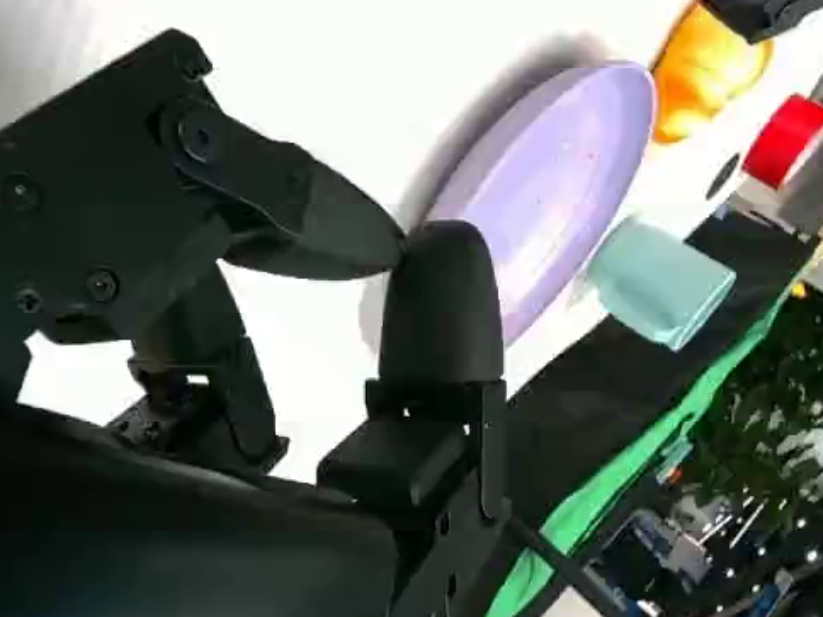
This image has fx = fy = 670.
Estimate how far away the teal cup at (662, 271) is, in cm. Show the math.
Physical size ≈ 8.3 cm
Endpoints: (630, 326), (681, 240)
Size in pixels = √((681 − 630)² + (326 − 240)²) = 100 px
Distance from the camera = focal length × physical size / size in pixels = 670 × 8.3 / 100 = 55.6 cm
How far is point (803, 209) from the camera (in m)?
2.034
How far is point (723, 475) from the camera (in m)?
4.379
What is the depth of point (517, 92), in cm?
29.9
